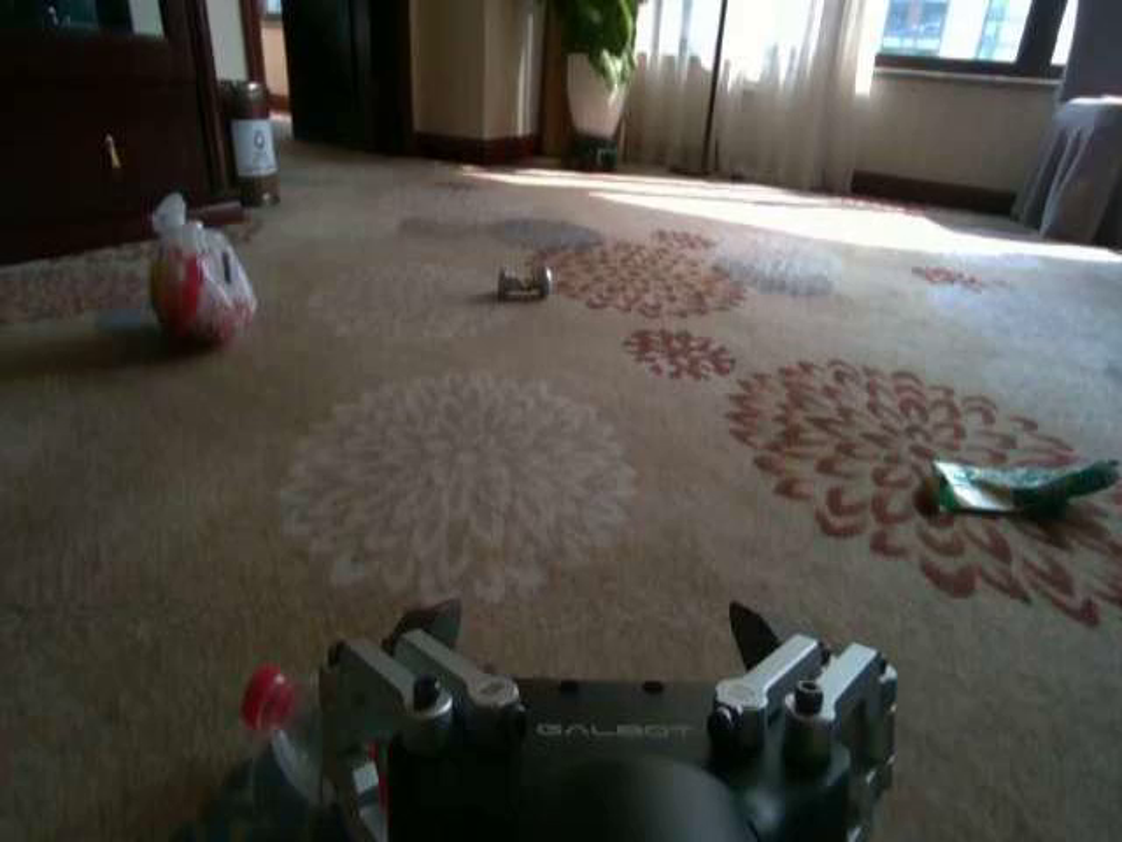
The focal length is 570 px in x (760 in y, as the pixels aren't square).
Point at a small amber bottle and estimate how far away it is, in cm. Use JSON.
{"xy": [523, 283], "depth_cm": 123.4}
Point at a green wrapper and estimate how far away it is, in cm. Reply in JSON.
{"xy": [1028, 488], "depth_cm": 71.1}
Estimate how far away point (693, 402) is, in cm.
89.6
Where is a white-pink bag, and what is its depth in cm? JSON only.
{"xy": [197, 283], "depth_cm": 86.2}
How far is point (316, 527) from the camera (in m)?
0.597
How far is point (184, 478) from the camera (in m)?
0.646
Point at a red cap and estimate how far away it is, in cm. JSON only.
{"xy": [267, 697], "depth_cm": 38.5}
